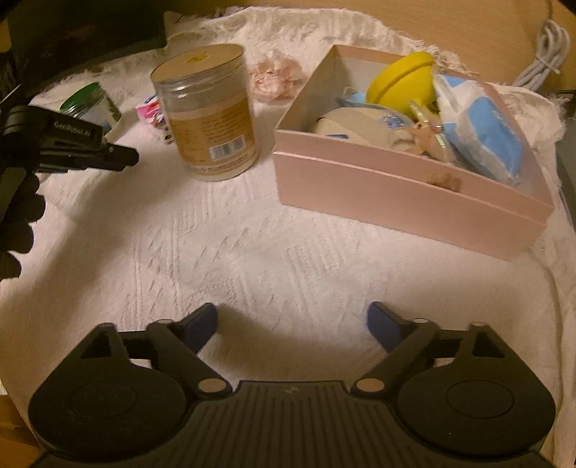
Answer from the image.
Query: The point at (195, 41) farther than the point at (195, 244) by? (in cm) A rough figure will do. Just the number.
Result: 11
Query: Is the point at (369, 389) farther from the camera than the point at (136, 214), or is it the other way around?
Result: point at (136, 214)
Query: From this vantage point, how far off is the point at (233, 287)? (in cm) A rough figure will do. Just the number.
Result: 17
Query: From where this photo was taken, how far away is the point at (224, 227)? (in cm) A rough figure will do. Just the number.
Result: 19
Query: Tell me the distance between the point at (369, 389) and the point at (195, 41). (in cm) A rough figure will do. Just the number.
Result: 44
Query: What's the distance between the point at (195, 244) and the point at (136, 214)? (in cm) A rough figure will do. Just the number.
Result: 7
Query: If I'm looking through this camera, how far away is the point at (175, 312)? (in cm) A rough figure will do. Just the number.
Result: 16
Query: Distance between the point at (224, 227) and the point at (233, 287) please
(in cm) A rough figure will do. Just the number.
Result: 5
